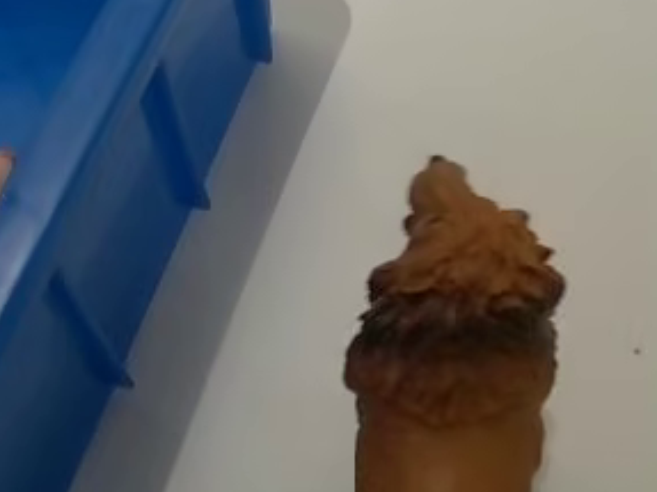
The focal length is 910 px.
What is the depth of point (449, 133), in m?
0.224
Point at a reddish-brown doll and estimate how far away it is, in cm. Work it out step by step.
Pixel: (449, 364)
Endpoints: (360, 433), (539, 462)
Apparent size = √((539 - 360)² + (462 - 433)²) = 181 px
True size ≈ 3.0 cm
Distance = focal length × true size / apparent size = 910 × 3.0 / 181 = 15.1 cm
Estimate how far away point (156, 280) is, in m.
0.203
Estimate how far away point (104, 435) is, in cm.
19.0
